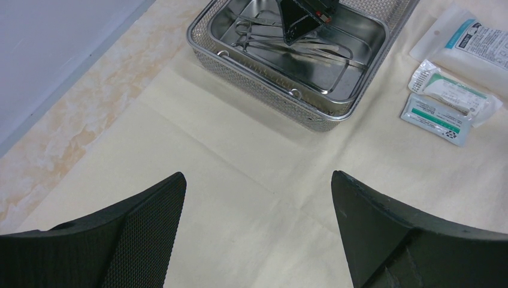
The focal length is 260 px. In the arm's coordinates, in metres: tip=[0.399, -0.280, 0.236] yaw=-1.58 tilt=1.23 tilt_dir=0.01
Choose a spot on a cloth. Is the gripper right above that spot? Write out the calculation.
Cloth: at (258, 236)
Spot straight below the gripper: (265, 213)
Offset right in the picture ≈ -0.010 m
Offset up in the picture ≈ -0.029 m
Picture right, in the arm's axes = (cos(yaw), sin(yaw)) = (cos(-1.58), sin(-1.58)) = (-0.009, -1.000)
Picture up, in the arm's axes = (-sin(yaw), cos(yaw)) = (1.000, -0.009)
Move = offset right × picture right + offset up × picture up = -0.010 × (-0.009, -1.000) + (-0.029) × (1.000, -0.009) = (-0.029, 0.010) m
Target = tip + move = (0.399, -0.280) + (-0.029, 0.010) = (0.370, -0.270) m
Length of the move = √((-0.029)² + 0.010²) = 0.031 m
Lined up (within 0.02 m)? 0.031 ≥ 0.02, so no
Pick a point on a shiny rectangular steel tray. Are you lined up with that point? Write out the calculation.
Shiny rectangular steel tray: at (320, 82)
Spot straight below the gripper: (265, 213)
Offset right in the picture ≈ 0.086 m
Offset up in the picture ≈ 0.194 m
Picture right, in the arm's axes = (cos(yaw), sin(yaw)) = (cos(-1.58), sin(-1.58)) = (-0.009, -1.000)
Picture up, in the arm's axes = (-sin(yaw), cos(yaw)) = (1.000, -0.009)
Move = offset right × picture right + offset up × picture up = 0.086 × (-0.009, -1.000) + 0.194 × (1.000, -0.009) = (0.193, -0.088) m
Target = tip + move = (0.399, -0.280) + (0.193, -0.088) = (0.592, -0.368) m
Length of the move = √(0.193² + (-0.088)²) = 0.212 m
Lined up (within 0.02 m)? 0.212 ≥ 0.02, so no
